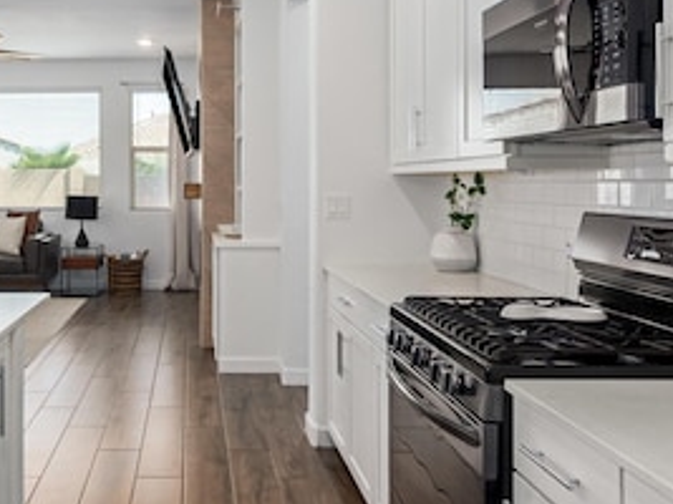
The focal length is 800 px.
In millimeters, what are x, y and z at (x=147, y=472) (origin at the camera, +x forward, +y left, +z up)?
(3492, 842, -966)

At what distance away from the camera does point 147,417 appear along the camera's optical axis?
4.26 meters

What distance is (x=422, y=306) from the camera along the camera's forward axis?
2375 mm

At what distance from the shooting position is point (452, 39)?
2.93 metres

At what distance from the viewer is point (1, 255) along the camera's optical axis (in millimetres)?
7921

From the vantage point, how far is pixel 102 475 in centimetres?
342

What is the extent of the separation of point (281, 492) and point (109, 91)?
6843mm

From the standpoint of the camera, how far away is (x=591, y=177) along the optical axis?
8.86 ft

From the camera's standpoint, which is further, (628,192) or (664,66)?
(628,192)

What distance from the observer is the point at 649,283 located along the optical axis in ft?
7.39

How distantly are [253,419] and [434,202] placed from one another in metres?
1.50

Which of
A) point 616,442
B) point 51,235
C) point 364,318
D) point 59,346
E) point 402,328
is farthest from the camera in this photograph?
point 51,235

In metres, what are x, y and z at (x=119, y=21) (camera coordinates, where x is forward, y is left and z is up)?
(6.88, 1.97, 2.10)

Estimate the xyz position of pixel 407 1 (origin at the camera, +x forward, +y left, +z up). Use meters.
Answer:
(3.45, -0.28, 1.07)

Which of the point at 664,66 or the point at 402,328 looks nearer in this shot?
the point at 664,66

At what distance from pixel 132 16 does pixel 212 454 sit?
437 centimetres

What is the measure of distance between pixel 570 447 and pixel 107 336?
213 inches

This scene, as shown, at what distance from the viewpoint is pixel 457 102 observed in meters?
2.92

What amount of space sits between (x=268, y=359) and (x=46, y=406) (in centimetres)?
156

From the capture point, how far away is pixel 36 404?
172 inches

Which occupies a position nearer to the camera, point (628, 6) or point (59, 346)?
point (628, 6)

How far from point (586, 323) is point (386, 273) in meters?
1.36

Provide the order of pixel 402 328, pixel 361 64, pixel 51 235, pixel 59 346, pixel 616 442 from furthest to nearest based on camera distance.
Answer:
1. pixel 51 235
2. pixel 59 346
3. pixel 361 64
4. pixel 402 328
5. pixel 616 442
